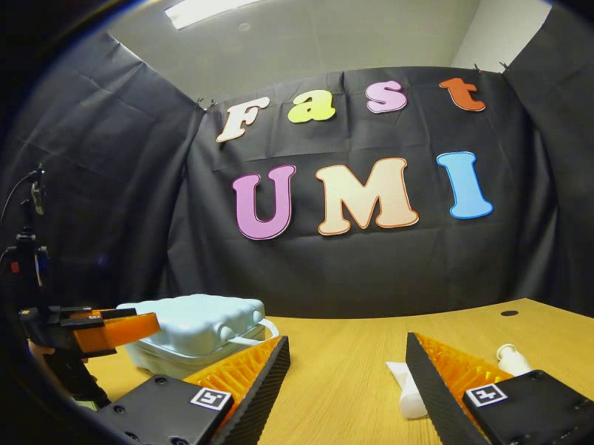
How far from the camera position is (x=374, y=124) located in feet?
3.193

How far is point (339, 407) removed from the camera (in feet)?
0.791

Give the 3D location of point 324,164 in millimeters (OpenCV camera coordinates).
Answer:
(112, -288, 988)

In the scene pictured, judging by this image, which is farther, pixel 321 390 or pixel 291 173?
pixel 291 173

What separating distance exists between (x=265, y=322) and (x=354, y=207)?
615mm

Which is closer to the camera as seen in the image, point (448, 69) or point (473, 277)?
point (473, 277)

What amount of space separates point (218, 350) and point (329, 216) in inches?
27.99

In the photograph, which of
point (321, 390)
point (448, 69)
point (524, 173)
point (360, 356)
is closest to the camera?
point (321, 390)

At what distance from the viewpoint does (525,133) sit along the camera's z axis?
631 millimetres

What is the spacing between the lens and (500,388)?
3.9 cm

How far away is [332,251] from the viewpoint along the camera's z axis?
888 mm

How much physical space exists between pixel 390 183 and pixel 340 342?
2.271ft

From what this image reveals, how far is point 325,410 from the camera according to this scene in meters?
0.237

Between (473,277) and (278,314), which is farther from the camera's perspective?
(278,314)

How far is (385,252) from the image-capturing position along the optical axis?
814 millimetres

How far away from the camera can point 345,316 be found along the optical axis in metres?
0.816

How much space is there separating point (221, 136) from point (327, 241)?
2.983 ft

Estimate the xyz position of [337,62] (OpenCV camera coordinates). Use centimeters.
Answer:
(17.7, -119.2, 117.4)

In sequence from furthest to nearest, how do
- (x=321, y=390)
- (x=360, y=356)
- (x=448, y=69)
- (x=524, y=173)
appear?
1. (x=448, y=69)
2. (x=524, y=173)
3. (x=360, y=356)
4. (x=321, y=390)

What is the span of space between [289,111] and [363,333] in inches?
47.25

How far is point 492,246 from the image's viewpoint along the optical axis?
0.653m

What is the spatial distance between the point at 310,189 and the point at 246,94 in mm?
976

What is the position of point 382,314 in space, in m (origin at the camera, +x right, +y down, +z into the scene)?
(0.304, 0.391, 0.768)
